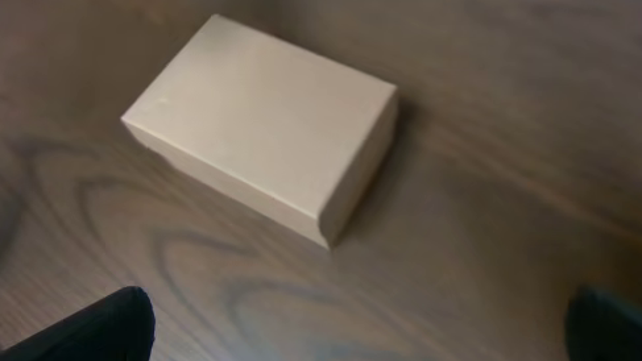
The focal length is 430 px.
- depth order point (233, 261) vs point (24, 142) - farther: point (24, 142)
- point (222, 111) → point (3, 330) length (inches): 11
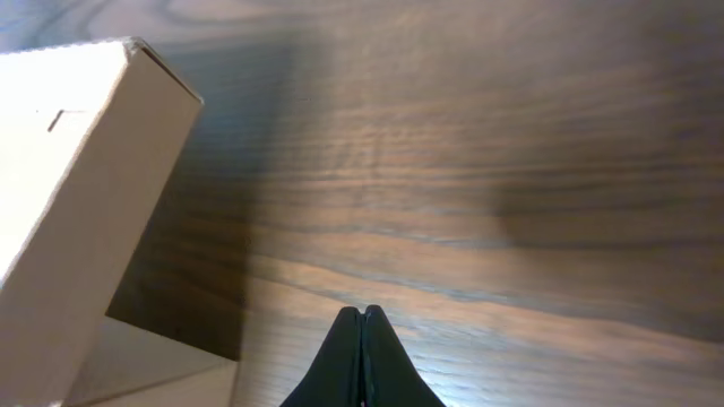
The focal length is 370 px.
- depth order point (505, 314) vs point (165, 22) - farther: point (165, 22)
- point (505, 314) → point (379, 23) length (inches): 7
